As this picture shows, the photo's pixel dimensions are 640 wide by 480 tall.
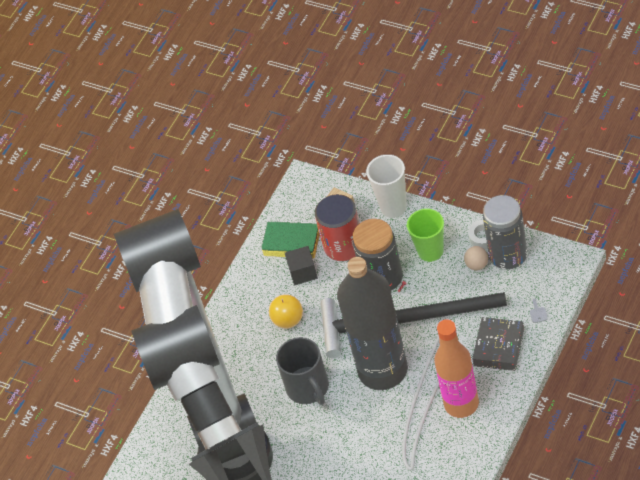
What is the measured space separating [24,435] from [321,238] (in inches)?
52.28

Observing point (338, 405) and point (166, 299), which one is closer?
point (166, 299)

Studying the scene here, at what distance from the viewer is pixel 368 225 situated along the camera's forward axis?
3.58 metres

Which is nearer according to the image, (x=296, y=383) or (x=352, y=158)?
(x=296, y=383)

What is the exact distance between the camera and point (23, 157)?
5237 millimetres

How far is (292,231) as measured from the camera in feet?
12.28

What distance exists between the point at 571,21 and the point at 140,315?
1326mm

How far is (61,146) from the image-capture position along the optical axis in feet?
17.19

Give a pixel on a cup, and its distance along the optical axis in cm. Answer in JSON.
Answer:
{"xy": [388, 184], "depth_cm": 365.9}

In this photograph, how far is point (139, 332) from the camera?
301.2 centimetres

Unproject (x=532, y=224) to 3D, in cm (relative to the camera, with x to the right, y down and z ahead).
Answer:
(49.9, -3.6, 486.1)

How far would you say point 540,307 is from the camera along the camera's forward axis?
3.58 metres

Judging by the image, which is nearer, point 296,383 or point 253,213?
point 296,383

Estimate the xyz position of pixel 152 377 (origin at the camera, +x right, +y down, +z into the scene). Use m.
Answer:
(-0.243, 0.199, 2.998)

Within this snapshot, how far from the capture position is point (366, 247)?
3557 millimetres

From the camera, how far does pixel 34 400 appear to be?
4.79 m

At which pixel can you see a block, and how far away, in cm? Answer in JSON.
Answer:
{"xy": [301, 265], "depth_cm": 366.7}

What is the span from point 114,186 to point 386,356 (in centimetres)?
181.2

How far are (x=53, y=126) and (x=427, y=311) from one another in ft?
6.38
